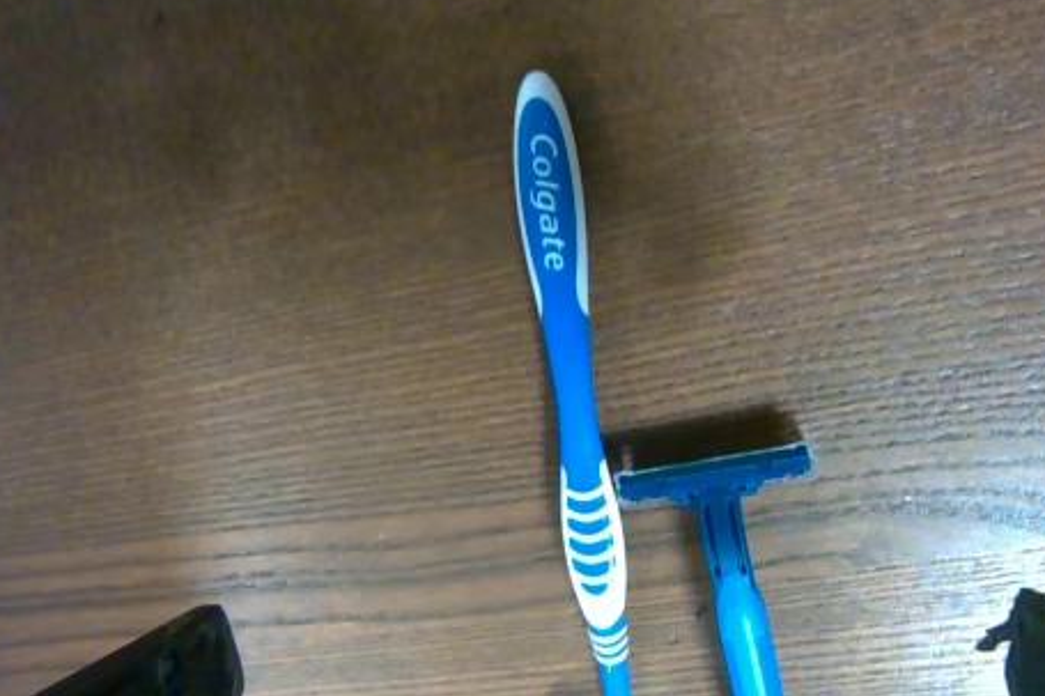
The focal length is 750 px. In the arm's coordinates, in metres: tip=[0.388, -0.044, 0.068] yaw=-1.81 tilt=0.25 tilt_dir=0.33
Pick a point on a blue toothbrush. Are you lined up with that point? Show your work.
Blue toothbrush: pixel (545, 132)
Where the gripper would land: (636, 472)
Gap right in the picture: about -0.019 m
Gap up in the picture: about 0.069 m
Picture right, in the arm's axes = (cos(yaw), sin(yaw)) = (cos(-1.81), sin(-1.81)) = (-0.237, -0.972)
Picture up, in the arm's axes = (-sin(yaw), cos(yaw)) = (0.972, -0.237)
Move = gap right * picture right + gap up * picture up = -0.019 * (-0.237, -0.972) + 0.069 * (0.972, -0.237) = (0.072, 0.002) m
Target = tip + move = (0.388, -0.044) + (0.072, 0.002) = (0.460, -0.042) m
Length of the move = sqrt(0.072^2 + 0.002^2) = 0.072 m
Lined up (within 0.02 m)? 0.072 >= 0.02, so no
